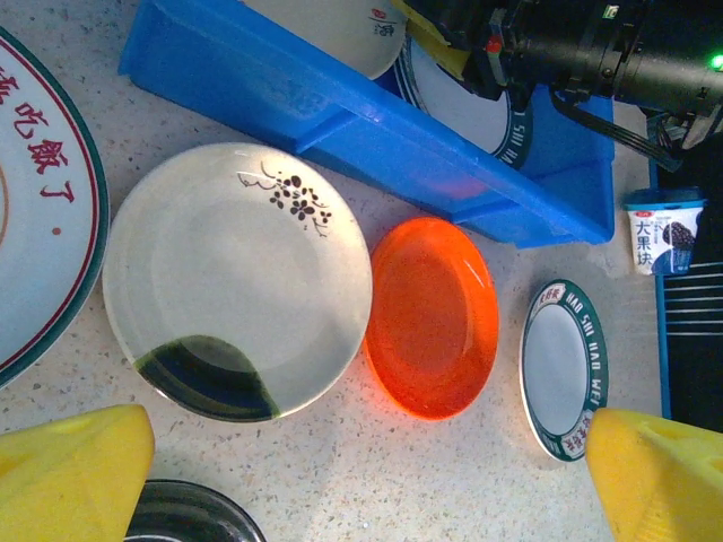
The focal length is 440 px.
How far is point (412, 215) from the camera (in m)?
0.352
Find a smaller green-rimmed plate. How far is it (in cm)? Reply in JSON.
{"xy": [563, 367], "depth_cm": 46.5}
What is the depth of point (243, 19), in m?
0.162
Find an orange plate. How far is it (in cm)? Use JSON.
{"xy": [433, 316], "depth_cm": 34.7}
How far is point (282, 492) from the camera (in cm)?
25.5
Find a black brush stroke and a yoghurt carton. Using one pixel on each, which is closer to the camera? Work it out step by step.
Black brush stroke: at (209, 377), depth: about 22.6 cm
Yoghurt carton: at (661, 232), depth: about 58.1 cm
Compare the depths: 22.6 < 58.1
Closer: black brush stroke
